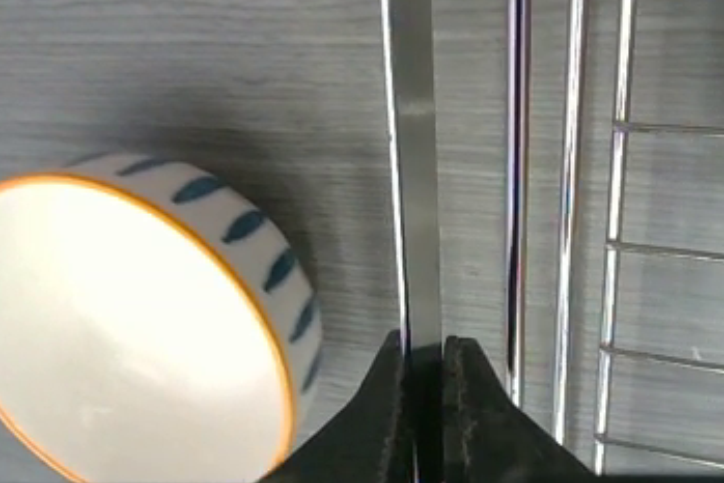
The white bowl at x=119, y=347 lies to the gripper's left.
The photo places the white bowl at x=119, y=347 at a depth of 26.0 cm.
